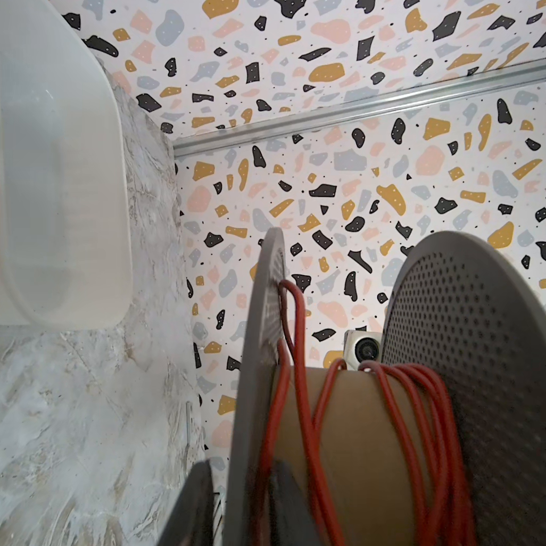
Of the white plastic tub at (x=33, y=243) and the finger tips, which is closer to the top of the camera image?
the white plastic tub at (x=33, y=243)
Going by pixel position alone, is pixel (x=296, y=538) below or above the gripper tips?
below
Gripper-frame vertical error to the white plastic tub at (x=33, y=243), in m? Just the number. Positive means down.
0.029
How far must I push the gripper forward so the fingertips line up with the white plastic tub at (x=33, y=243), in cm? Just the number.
24.8
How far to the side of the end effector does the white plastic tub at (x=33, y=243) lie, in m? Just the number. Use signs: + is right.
-0.189
